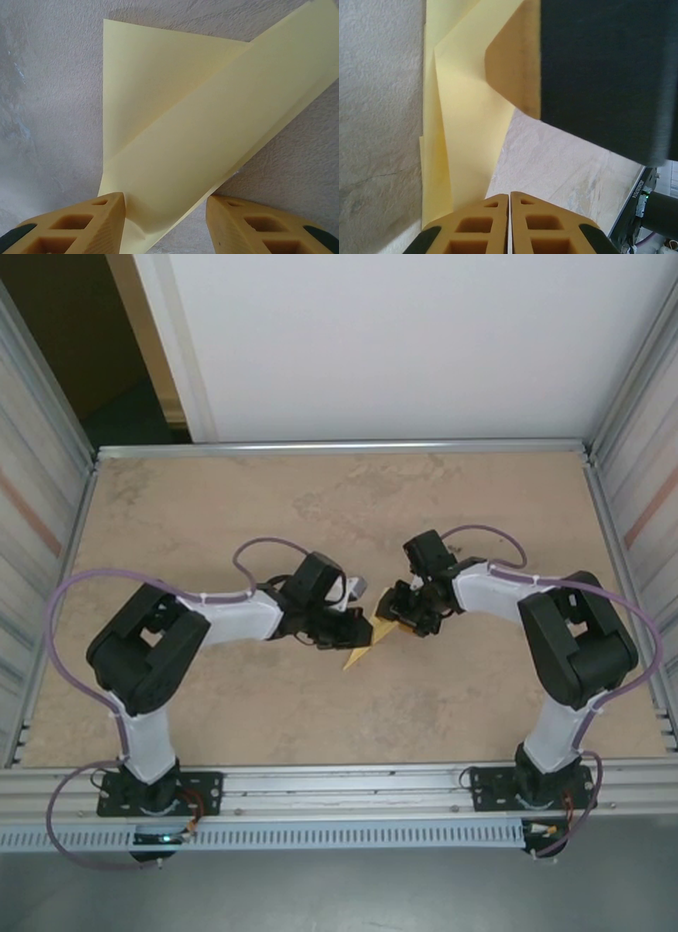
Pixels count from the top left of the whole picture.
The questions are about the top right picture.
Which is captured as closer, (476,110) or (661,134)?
(661,134)

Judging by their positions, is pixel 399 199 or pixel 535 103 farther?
pixel 399 199

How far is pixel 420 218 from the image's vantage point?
0.09 m

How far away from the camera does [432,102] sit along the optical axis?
0.296 ft

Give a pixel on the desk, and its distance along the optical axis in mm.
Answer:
(382, 105), 78 mm

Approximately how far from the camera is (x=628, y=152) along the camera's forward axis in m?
0.05

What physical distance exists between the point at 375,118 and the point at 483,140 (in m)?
0.05

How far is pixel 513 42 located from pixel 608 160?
22.9 cm

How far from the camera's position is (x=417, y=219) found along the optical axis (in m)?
0.09

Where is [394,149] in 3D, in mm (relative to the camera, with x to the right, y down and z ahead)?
(-45, 10, 83)

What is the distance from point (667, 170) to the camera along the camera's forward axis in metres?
0.56

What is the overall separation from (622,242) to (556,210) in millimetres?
315

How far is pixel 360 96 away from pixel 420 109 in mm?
22

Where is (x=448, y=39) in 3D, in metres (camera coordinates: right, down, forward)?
(-0.026, -0.038, 0.092)

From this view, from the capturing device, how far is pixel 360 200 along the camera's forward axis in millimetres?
77

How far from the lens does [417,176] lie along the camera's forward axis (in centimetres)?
9.1

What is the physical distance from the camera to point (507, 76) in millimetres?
70

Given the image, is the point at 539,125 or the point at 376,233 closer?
the point at 376,233

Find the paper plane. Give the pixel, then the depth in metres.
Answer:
(463, 121), 0.098 metres
